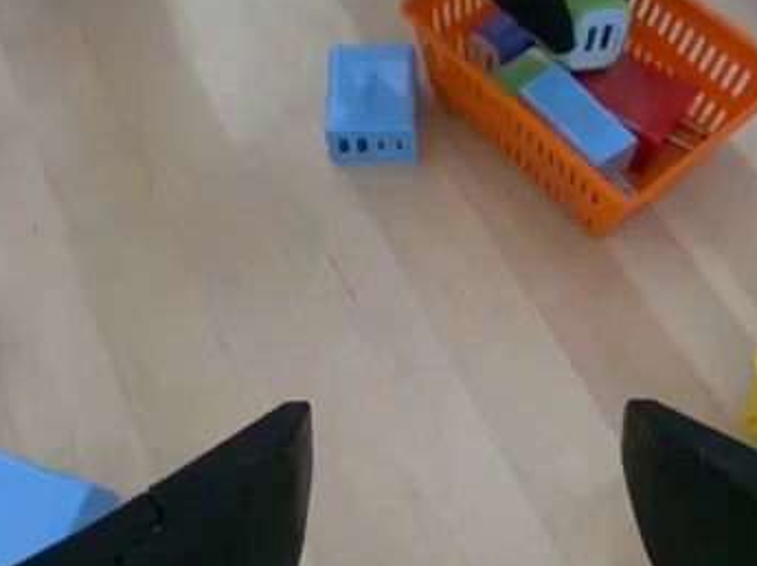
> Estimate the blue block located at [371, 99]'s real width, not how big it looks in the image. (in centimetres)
Something like 4.4 centimetres.
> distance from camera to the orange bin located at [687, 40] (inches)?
13.8 inches from the camera.
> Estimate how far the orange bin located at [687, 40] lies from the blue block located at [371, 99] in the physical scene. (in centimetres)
roughly 15.9 centimetres
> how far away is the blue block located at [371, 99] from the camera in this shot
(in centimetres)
35.5 centimetres from the camera.
